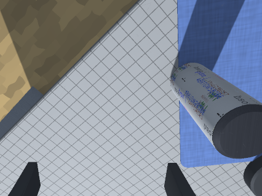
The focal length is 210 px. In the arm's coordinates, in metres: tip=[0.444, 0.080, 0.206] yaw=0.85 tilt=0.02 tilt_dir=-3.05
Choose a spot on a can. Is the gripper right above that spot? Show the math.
Can: at (225, 112)
Where the gripper would land: (104, 79)
Gap right in the picture: about 0.098 m
Gap up in the picture: about 0.018 m (as if seen from straight overhead; perspective puts the point's pixel below the landing spot)
Picture right, in the arm's axes = (cos(yaw), sin(yaw)) = (cos(0.85), sin(0.85)) = (0.660, 0.751)
Picture up, in the arm's axes = (-sin(yaw), cos(yaw)) = (-0.751, 0.660)
Move = gap right * picture right + gap up * picture up = 0.098 * (0.660, 0.751) + 0.018 * (-0.751, 0.660) = (0.051, 0.085) m
New position = tip + move = (0.444, 0.080) + (0.051, 0.085) = (0.495, 0.165) m
Length of the move = sqrt(0.051^2 + 0.085^2) = 0.099 m
Lined up (within 0.02 m)? 0.099 >= 0.02, so no
